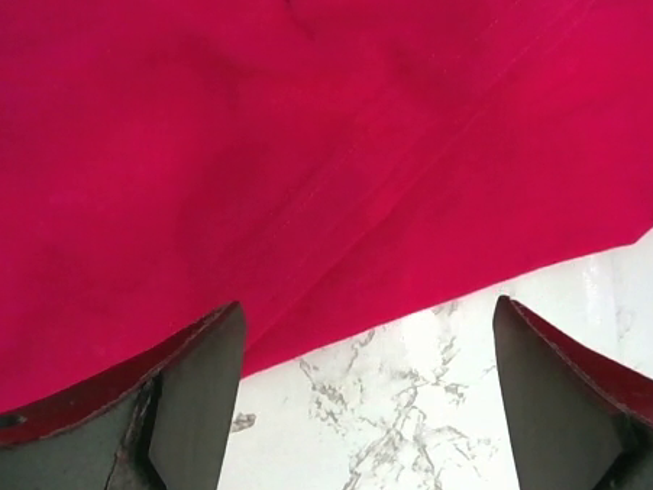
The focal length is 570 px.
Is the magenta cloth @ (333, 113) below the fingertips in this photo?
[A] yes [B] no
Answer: B
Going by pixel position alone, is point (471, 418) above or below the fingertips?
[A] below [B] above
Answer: A
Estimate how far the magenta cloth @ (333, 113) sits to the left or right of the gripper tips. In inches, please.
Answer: Left: 0.5 in
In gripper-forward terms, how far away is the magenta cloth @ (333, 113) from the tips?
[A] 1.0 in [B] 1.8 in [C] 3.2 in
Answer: C
